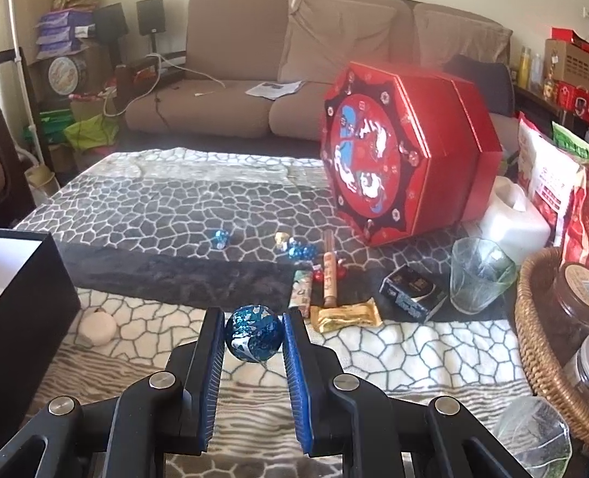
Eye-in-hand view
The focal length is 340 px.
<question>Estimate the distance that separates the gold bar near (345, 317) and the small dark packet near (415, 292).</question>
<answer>0.095 m</answer>
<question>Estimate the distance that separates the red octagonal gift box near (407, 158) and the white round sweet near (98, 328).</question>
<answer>0.412 m</answer>
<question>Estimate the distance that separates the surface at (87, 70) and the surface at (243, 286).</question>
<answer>1.826 m</answer>
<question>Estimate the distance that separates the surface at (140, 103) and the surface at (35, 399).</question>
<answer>1.246 m</answer>
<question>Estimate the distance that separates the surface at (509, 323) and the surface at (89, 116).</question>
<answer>1.718 m</answer>
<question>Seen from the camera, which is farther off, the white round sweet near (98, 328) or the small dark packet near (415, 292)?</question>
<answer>the small dark packet</answer>
